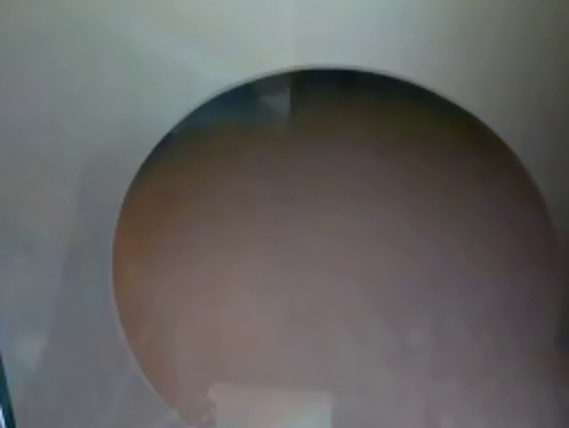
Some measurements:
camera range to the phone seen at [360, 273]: 7.6 centimetres
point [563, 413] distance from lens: 7.7 centimetres
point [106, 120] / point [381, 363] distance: 3.8 centimetres
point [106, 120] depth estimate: 7.4 centimetres
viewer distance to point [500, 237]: 7.3 centimetres
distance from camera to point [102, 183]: 7.6 centimetres
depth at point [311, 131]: 7.2 centimetres
